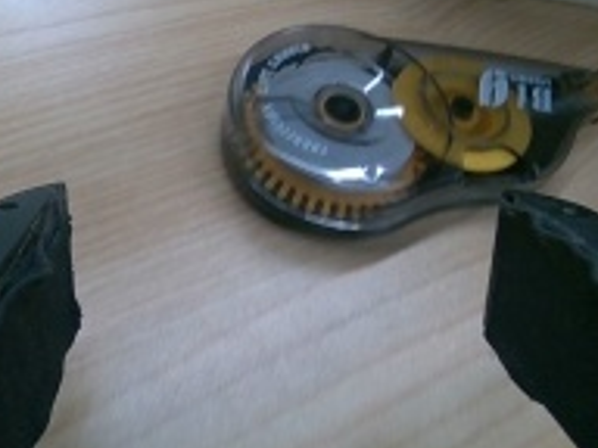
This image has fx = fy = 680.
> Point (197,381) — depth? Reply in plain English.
Approximately 0.119 m.
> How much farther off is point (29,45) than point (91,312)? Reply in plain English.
0.030 m more distance.
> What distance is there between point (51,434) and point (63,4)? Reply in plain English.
roughly 0.105 m
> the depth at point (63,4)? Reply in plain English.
I'd estimate 0.161 m.
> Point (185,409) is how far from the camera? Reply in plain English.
Around 0.116 m.
